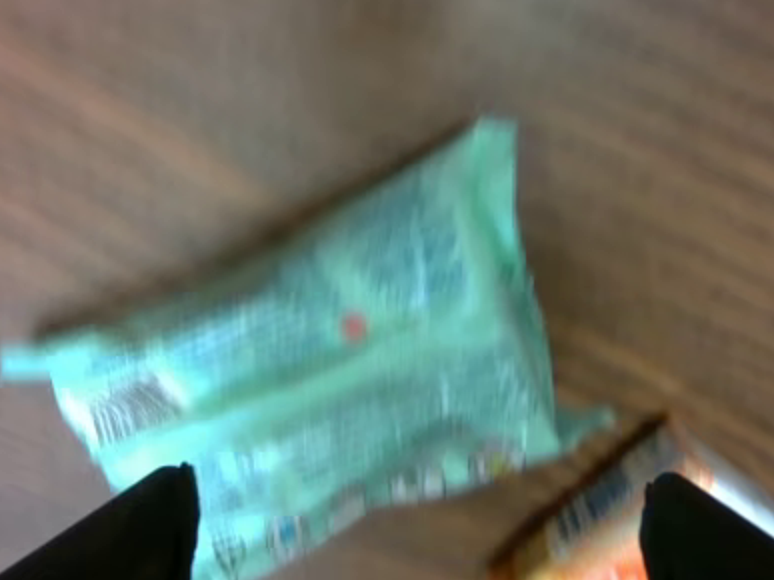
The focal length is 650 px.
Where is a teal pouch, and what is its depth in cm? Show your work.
Location: (335, 377)
Endpoints: (110, 483), (529, 283)
Size in pixels = √((529 - 110)² + (483 - 283)²) = 464 px
True size ≈ 12.2 cm
Depth = focal length · true size / size in pixels = 650 · 12.2 / 464 = 17.1 cm
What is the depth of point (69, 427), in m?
0.17
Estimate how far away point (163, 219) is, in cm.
15.6
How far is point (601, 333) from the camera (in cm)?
17.3
